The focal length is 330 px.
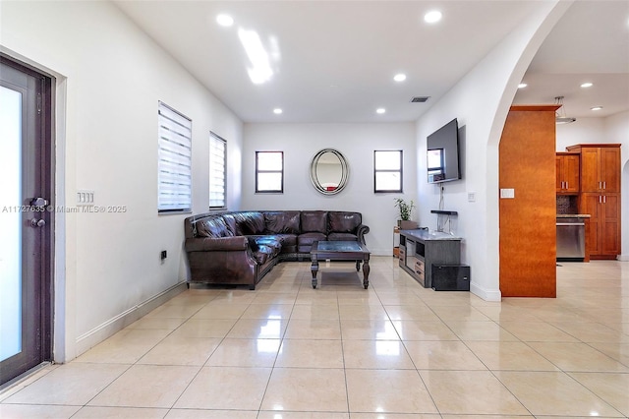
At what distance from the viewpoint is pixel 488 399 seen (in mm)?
1847

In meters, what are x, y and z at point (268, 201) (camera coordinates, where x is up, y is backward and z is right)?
(0.19, -7.31, -1.03)

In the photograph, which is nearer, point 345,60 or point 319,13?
point 319,13

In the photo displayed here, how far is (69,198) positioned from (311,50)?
2.79 m

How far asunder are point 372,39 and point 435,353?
121 inches

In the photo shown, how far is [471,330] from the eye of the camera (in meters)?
2.88

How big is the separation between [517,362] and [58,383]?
3.04 meters

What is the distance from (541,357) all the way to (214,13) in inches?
153

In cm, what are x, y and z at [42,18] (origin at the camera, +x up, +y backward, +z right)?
(124, -212, -177)

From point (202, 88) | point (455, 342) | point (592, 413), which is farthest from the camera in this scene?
point (202, 88)

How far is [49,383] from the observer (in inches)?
80.3

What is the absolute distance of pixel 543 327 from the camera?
2.97 m

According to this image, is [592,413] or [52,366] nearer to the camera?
[592,413]

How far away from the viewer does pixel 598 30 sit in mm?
3246

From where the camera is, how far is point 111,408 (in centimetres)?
177

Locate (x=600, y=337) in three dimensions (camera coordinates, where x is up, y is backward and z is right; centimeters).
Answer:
(-108, -274, 241)

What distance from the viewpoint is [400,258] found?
6016 mm

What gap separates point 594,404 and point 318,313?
2173 millimetres

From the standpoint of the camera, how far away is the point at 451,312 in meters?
3.40

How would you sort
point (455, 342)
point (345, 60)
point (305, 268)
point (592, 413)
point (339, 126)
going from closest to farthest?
point (592, 413) < point (455, 342) < point (345, 60) < point (305, 268) < point (339, 126)

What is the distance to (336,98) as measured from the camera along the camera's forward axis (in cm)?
549

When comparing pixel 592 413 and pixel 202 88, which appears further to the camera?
pixel 202 88

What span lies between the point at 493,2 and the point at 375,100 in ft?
9.23
